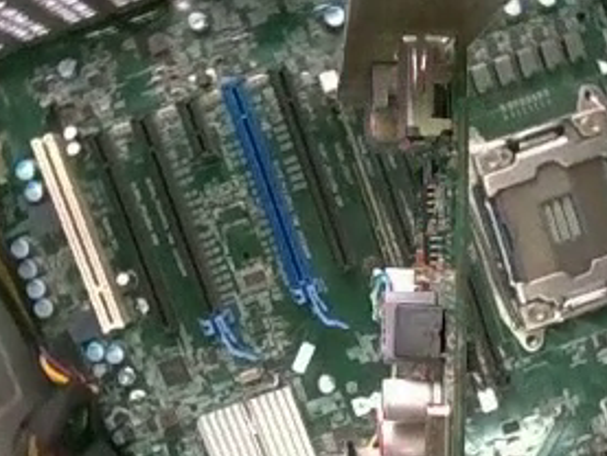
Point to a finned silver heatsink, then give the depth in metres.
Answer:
(259, 439), 0.375 metres

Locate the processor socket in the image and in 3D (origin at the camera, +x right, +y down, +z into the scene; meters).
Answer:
[575, 220], at (0.119, -0.003, 0.373)

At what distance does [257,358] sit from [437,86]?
27.2cm

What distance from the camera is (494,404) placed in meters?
0.36

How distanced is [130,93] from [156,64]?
0.02m

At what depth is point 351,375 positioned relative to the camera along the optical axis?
1.242ft

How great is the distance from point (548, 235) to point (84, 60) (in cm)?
21.3

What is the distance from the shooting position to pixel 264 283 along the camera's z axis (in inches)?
14.86

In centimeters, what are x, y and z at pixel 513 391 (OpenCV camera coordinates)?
(9.4, 7.3, 37.8)

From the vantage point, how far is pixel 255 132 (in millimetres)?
367

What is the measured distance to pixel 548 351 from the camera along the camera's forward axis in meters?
0.38

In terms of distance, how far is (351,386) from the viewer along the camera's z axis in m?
0.38

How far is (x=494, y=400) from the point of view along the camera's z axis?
1.186 feet

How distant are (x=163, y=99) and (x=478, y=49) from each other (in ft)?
0.45

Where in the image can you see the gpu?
[415,371]

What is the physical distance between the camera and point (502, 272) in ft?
1.22

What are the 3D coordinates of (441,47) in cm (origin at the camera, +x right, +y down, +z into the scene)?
(1.9, -2.4, 11.9)
